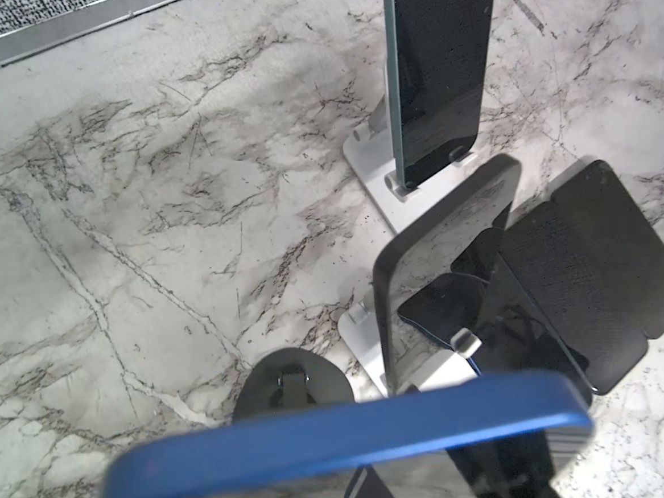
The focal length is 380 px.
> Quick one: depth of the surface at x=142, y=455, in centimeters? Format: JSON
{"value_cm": 5.7}
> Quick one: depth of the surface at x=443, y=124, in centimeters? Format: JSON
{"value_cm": 24.7}
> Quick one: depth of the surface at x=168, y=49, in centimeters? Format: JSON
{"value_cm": 32.4}
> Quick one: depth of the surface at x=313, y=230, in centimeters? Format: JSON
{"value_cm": 30.4}
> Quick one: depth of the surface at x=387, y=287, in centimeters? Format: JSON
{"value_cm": 12.9}
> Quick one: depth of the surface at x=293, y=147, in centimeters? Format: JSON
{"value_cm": 31.9}
